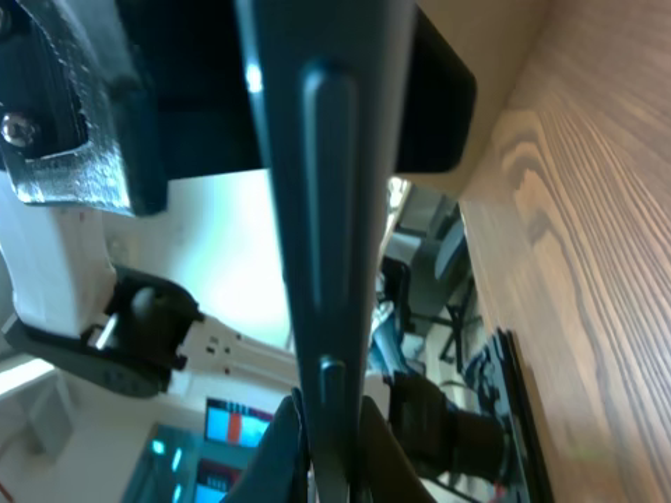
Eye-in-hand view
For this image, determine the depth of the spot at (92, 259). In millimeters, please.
344 mm
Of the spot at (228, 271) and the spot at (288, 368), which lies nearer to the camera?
the spot at (288, 368)
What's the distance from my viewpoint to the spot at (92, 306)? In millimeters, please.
359 mm
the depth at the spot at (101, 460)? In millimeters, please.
3230 mm
